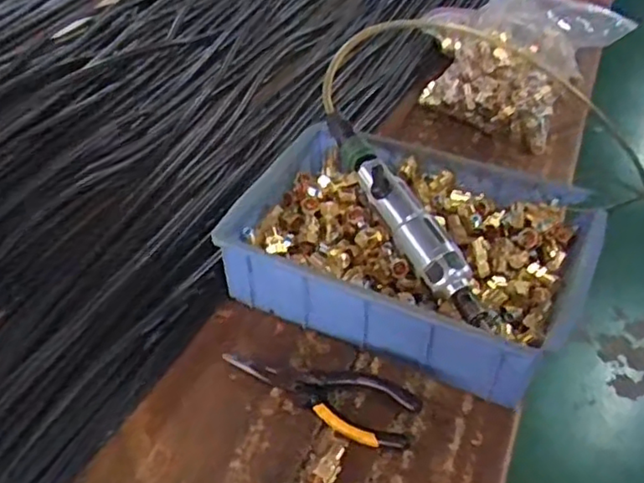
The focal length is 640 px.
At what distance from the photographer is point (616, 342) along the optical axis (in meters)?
1.542

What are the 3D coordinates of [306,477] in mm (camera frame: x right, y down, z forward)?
(-11, 173, 471)

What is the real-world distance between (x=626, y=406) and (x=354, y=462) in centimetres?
118.6

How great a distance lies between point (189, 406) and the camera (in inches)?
20.34

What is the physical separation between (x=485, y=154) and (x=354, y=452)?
40.8 cm

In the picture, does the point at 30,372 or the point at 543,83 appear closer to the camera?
the point at 30,372

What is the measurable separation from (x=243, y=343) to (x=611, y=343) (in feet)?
4.136

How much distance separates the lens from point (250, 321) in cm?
57.3

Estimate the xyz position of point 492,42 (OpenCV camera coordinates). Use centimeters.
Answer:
(20.1, -23.6, 76.1)

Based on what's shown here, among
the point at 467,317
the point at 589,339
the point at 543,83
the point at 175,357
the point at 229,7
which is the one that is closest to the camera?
the point at 467,317

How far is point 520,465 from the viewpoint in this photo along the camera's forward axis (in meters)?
1.223

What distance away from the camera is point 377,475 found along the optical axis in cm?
47.5

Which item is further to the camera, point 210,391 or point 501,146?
point 501,146

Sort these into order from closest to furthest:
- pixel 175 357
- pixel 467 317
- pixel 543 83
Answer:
pixel 467 317
pixel 175 357
pixel 543 83

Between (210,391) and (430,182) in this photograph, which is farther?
(430,182)

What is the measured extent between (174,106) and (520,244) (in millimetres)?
461

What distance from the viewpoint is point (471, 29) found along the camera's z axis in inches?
31.70

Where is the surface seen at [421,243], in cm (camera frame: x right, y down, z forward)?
(8.2, 0.1, 52.7)

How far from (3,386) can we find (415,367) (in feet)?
1.101

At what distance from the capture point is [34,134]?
76.5 centimetres

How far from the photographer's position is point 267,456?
484mm

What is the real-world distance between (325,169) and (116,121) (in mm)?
295

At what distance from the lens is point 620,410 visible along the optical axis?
1.441 meters
